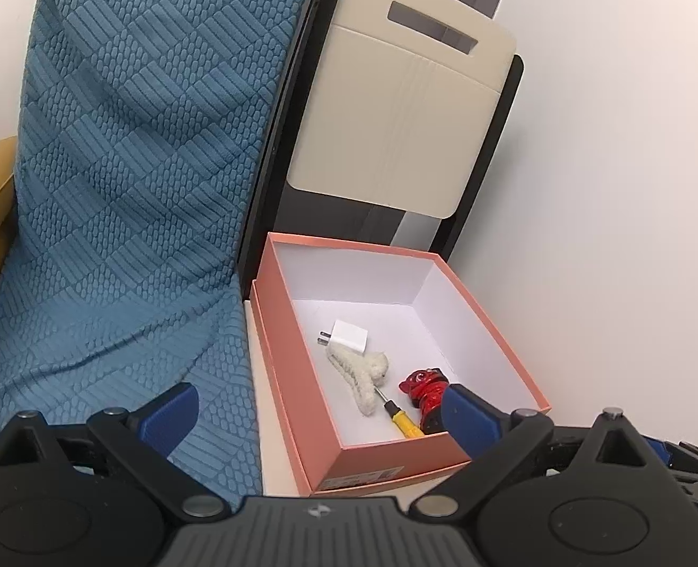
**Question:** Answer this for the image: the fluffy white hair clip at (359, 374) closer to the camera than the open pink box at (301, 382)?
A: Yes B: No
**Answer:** B

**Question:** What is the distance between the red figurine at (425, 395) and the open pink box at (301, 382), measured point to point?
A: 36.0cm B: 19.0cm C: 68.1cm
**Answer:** B

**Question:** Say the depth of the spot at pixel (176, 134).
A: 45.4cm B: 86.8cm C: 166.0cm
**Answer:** A

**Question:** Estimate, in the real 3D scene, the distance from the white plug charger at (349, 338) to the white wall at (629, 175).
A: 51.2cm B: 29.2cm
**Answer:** A

